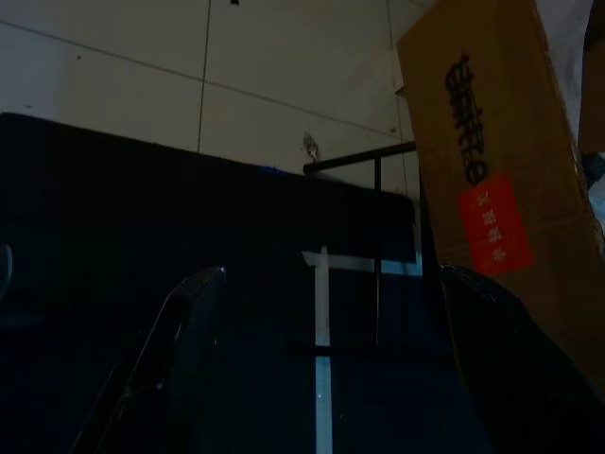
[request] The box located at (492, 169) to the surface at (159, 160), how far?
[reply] The distance is about 63.8 centimetres.
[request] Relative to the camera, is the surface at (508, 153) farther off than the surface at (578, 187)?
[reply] Yes.
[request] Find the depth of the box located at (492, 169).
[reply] That's 41.4 centimetres.
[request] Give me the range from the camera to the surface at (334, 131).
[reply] That's 107.7 centimetres.
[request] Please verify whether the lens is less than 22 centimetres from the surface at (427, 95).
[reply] No.
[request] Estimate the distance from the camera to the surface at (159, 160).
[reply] 79.7 centimetres.
